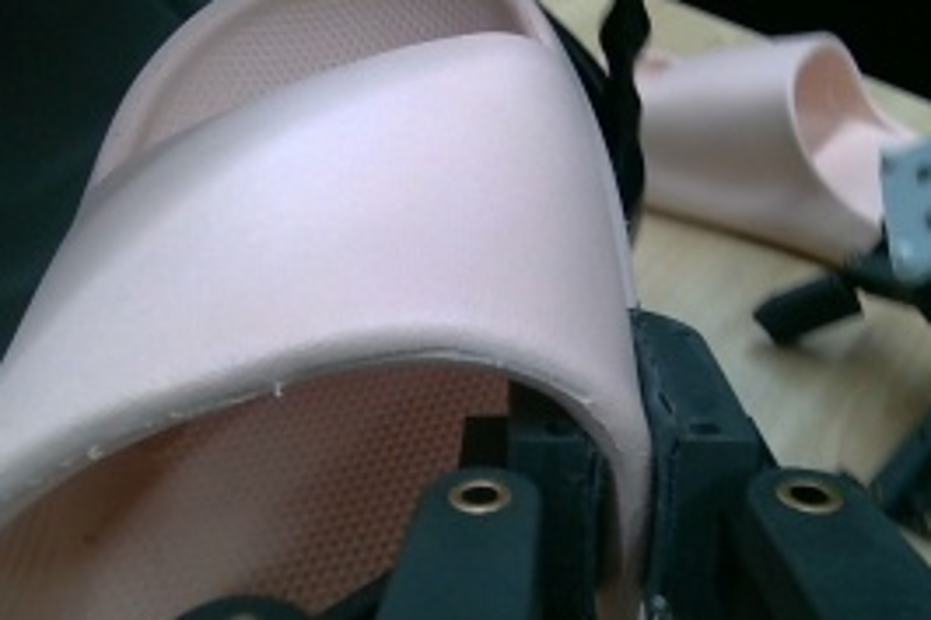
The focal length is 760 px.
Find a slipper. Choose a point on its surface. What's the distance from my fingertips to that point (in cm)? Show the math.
Where the fingertips would meet: at (586, 383), depth ≈ 11.4 cm
Slipper: at (764, 131), depth ≈ 33.7 cm
Ahead = object depth - fingertip depth = 33.7 - 11.4 = 22.3 cm
Right of the fingertips ≈ 9.8 cm
Down from the fingertips ≈ -9.7 cm
Distance = √(ahead² + right² + down²) = √(22.3² + 9.8² + (-9.7)²) = 26.2 cm
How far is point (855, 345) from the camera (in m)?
0.338
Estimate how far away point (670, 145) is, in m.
0.363
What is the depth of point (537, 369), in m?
0.079
